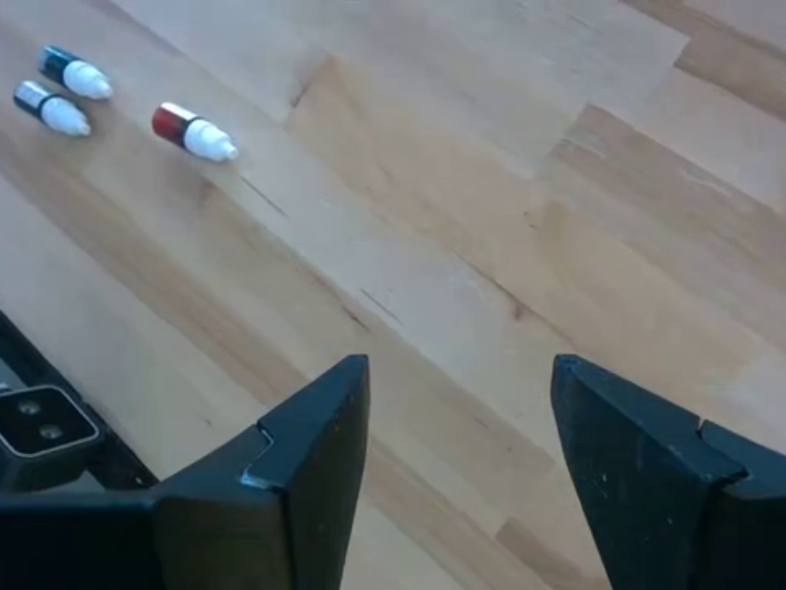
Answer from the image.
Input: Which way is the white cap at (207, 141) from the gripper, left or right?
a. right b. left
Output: b
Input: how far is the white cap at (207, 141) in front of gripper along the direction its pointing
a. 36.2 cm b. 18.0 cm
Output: b
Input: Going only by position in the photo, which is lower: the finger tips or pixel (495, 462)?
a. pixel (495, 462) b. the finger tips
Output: a
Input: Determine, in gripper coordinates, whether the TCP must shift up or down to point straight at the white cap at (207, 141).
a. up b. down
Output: a
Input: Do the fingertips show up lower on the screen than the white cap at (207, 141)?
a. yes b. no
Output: a
